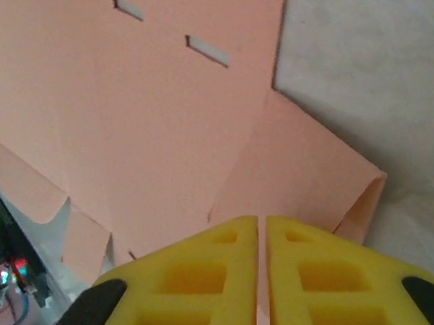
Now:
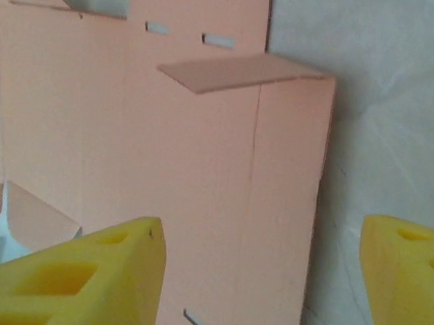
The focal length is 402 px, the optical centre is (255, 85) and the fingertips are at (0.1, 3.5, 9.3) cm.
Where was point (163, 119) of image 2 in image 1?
[145, 119]
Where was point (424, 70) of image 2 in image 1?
out of view
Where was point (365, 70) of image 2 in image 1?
[407, 150]
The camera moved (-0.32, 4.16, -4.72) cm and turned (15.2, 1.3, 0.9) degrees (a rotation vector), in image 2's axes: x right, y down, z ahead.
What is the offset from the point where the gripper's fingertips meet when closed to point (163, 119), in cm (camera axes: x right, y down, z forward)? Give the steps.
Same point in image 1: (145, 119)
Lens distortion: small
Corrected for the turn = (145, 119) rotated by (-15.2, -1.3, -0.9) degrees = (129, 234)
Disparity in y = 234 - 119 = 115 px
Pixels from centre = 234 - 85 = 149 px
Depth = (focal length × move down - pixels from centre × move ahead) / disparity = (402 × 4.16 - 149 × (-4.72)) / 115 = (1672.32 - (-703.28)) / 115 = 2375.6 / 115 = 20.7 cm
Right of the camera = (x - centre x) × depth / focal length = (163 - 255) × 20.7 / 402 = -4.7 cm
Down from the camera = (y - centre y) × depth / focal length = (119 - 85) × 20.7 / 402 = 1.8 cm
From the fingertips = (right, down, depth) - fingertips = (-4.7, 1.8, 20.7) - (0.1, 3.5, 9.3) = (-4.8, -1.7, 11.4) cm
Would the fingertips close on that exact spot? no
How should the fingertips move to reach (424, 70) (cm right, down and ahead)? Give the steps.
Same point in image 1: out of view, so can't triangulate
Estimated depth ≈ 11.7 cm
Right of the camera = (x - centre x) × depth / focal length = (424 - 255) × 11.7 / 402 = 4.9 cm
Down from the camera = (y - centre y) × depth / focal length = (70 - 85) × 11.7 / 402 = -0.4 cm
From the fingertips = (right, down, depth) - fingertips = (4.9, -0.4, 11.7) - (0.1, 3.5, 9.3) = (4.8, -3.9, 2.4) cm
Would the fingertips close on that exact spot? no
